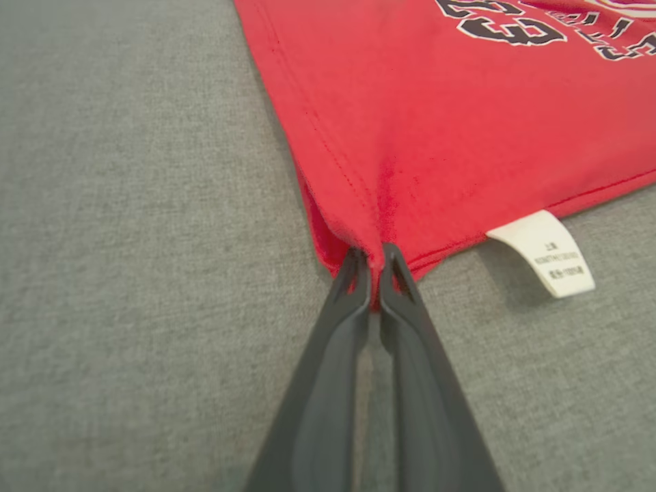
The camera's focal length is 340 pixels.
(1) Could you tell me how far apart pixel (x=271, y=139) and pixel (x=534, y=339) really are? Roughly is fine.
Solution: about 12cm
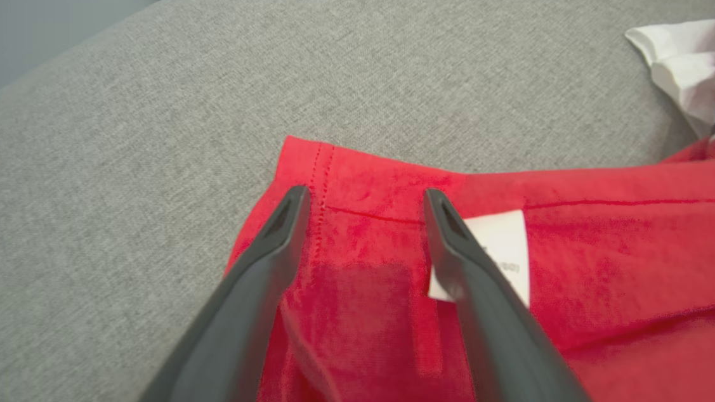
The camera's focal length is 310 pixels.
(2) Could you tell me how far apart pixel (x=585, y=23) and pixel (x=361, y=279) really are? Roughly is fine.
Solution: about 17cm
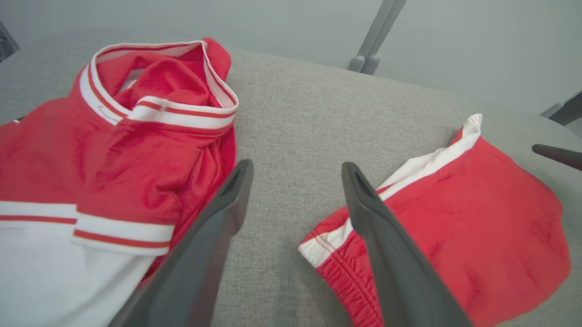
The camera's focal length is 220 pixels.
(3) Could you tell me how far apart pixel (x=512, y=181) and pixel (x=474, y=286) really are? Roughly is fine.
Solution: about 18cm
